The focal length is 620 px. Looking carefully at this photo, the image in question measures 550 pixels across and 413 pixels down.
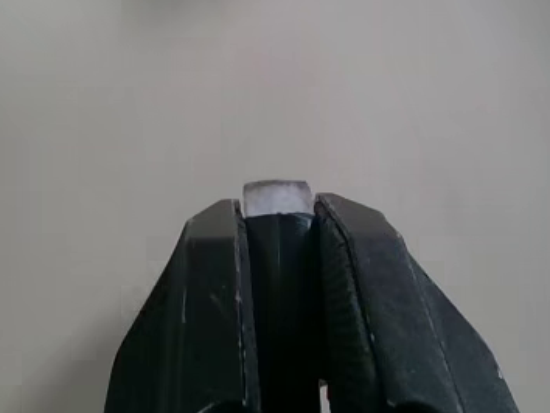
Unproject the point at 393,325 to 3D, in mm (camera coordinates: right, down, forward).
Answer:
(12, 12, 67)

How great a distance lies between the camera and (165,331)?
0.07 metres

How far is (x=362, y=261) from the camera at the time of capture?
75 millimetres

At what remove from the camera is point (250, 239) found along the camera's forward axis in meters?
0.09

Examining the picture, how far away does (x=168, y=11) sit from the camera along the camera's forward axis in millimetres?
157

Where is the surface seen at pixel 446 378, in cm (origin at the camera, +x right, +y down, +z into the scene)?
(1.7, 1.7, 6.4)

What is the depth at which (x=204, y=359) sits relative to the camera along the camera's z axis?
64 millimetres

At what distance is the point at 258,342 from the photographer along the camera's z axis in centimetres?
8.2

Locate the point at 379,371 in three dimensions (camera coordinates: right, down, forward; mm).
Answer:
(10, 16, 63)

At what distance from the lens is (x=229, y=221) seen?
83mm

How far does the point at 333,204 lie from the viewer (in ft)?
0.29

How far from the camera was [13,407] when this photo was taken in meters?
0.10
